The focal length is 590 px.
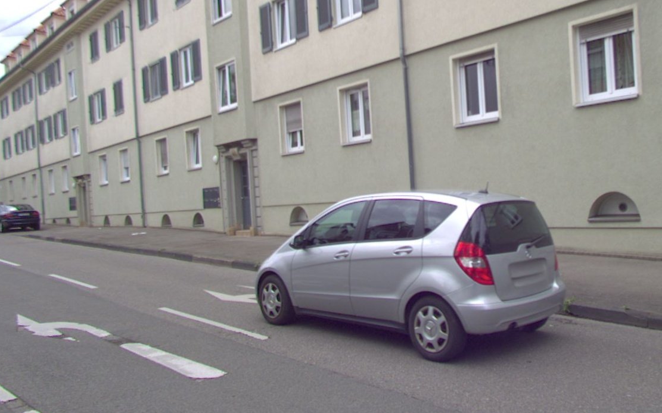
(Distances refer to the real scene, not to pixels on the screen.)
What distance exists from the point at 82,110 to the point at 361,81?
852 inches

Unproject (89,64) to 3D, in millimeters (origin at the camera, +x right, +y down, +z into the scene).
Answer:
(-11695, -6798, 30729)

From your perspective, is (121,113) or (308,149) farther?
(121,113)

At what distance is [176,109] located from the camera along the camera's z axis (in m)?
23.1

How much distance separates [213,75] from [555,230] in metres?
17.1

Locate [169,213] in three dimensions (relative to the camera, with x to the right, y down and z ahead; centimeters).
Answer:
(-622, 26, 2421)

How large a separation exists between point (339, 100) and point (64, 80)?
950 inches

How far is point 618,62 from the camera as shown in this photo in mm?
9887

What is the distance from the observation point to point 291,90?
55.8ft

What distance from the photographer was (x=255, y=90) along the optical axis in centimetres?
1851

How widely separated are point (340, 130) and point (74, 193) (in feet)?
75.9

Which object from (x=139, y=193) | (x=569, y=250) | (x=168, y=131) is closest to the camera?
(x=569, y=250)

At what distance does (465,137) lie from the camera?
39.8 feet

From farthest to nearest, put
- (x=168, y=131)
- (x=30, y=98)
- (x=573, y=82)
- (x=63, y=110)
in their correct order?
(x=30, y=98), (x=63, y=110), (x=168, y=131), (x=573, y=82)

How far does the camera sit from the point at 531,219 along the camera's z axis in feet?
15.8

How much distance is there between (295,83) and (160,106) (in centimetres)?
924

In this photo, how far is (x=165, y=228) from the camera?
80.8 ft

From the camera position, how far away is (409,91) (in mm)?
13333

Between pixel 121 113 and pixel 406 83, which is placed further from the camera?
pixel 121 113

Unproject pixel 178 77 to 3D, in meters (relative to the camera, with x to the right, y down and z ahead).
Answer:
(-5.54, -4.65, 22.72)

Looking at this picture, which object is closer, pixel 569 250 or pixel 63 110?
pixel 569 250

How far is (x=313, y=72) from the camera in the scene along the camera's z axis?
16.1 meters

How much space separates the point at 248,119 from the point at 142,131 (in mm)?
8787
